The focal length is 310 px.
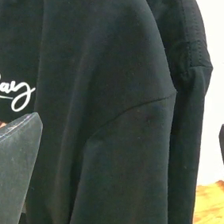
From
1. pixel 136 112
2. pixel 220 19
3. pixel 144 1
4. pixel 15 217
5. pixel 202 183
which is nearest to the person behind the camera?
pixel 15 217

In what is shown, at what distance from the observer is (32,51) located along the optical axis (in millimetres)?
273

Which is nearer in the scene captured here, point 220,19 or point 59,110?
point 59,110

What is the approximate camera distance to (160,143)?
20.4 centimetres

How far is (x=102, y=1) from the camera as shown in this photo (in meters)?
0.196

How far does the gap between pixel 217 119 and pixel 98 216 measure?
170 mm

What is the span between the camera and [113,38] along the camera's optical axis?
0.200 metres

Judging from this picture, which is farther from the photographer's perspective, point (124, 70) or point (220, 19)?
point (220, 19)

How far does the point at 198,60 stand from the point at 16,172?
0.154 meters

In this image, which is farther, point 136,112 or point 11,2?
point 11,2

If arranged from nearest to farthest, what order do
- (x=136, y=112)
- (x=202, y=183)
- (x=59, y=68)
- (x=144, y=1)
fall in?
(x=144, y=1)
(x=136, y=112)
(x=59, y=68)
(x=202, y=183)

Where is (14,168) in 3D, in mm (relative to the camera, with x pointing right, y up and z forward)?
(-37, -22, 123)

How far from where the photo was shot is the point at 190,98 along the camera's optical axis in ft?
0.747

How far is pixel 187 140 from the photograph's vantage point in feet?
0.746

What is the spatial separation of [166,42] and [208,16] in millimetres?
97

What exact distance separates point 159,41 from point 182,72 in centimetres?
4.8

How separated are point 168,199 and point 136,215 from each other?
0.025 meters

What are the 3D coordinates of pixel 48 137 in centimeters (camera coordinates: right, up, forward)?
(-5.4, -2.2, 27.4)

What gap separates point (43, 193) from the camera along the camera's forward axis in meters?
0.315

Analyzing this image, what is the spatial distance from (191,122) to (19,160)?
139mm

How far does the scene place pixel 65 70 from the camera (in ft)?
0.778

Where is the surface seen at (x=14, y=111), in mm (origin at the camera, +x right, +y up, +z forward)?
(-94, 1, 308)

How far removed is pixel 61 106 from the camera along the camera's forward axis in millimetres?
252
